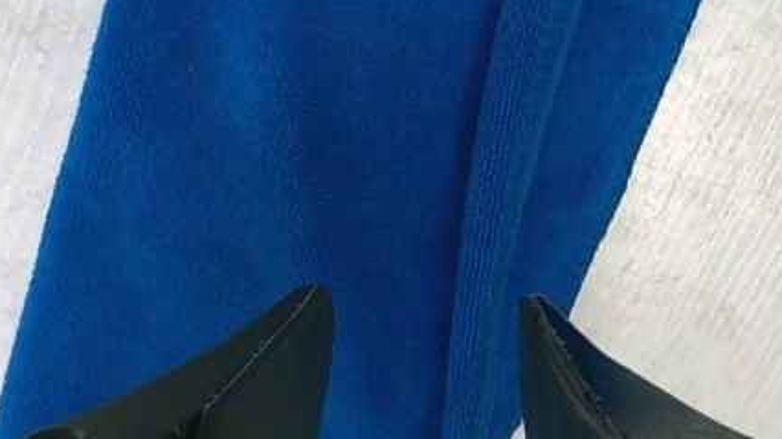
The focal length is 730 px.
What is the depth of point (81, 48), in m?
0.18
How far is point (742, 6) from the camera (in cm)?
19.7
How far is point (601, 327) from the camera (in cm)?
21.3
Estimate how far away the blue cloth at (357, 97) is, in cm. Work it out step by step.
Real size ≈ 14.1 cm
Opposite edges: (109, 0), (618, 201)
Apparent size = √((618 - 109)² + (201 - 0)²) = 547 px
Distance from the camera = focal length × real size / apparent size = 730 × 14.1 / 547 = 18.8 cm
